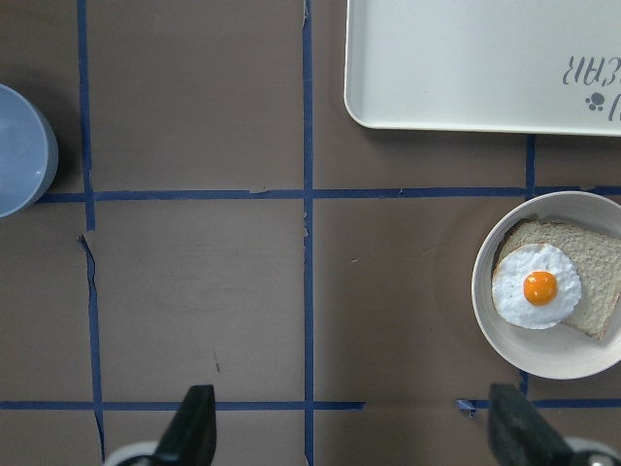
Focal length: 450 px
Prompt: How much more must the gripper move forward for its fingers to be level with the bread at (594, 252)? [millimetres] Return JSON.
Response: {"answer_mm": 322}

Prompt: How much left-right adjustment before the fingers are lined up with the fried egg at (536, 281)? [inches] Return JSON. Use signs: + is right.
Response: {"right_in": 8.5}

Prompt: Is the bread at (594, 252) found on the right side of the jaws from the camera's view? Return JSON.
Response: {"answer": true}

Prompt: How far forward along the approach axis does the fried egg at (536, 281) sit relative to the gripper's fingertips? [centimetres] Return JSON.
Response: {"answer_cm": 30.7}

